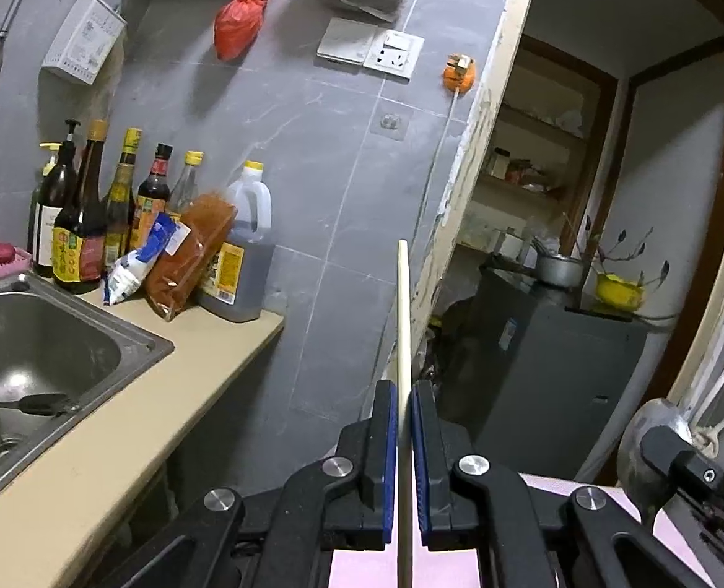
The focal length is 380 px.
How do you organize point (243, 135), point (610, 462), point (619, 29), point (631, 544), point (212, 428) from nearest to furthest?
point (631, 544) < point (243, 135) < point (212, 428) < point (610, 462) < point (619, 29)

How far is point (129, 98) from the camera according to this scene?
61.0 cm

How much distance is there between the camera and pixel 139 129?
1.926ft

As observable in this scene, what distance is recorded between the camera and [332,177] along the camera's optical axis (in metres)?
0.62

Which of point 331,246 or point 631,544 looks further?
point 331,246

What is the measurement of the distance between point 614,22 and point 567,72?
1.392 ft

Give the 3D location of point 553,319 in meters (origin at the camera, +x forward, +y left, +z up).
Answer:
(0.994, -0.547, -0.073)

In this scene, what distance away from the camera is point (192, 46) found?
581 millimetres

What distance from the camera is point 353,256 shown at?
2.134ft

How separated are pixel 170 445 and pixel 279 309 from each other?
1.296 feet

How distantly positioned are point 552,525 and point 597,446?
1428 millimetres

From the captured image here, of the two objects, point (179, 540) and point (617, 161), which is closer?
point (179, 540)

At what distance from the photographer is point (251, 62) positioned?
583mm

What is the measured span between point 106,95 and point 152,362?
1.921 feet

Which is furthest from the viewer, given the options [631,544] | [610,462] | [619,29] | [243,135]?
[619,29]

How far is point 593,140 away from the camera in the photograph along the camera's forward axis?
1.61 metres

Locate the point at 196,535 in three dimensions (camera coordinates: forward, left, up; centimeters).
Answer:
(5.9, 3.4, -4.7)

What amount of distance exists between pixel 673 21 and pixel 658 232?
1046 mm

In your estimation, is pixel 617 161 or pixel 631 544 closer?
pixel 631 544

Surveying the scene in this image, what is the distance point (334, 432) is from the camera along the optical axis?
2.420 feet

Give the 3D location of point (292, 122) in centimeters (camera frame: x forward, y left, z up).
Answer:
(60.4, 12.6, 29.3)

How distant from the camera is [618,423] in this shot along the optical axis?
1057 mm

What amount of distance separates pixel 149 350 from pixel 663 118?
1.89m
